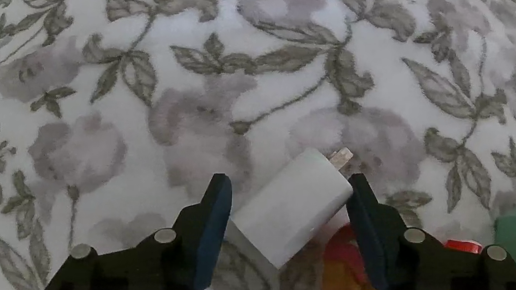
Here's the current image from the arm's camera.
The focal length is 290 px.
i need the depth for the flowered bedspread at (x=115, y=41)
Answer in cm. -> ~15.0 cm
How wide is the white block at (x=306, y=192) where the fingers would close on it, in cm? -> ~2.6 cm
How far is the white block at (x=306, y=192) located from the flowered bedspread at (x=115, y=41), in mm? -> ~139 mm
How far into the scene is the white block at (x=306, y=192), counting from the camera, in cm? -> ~10.2 cm
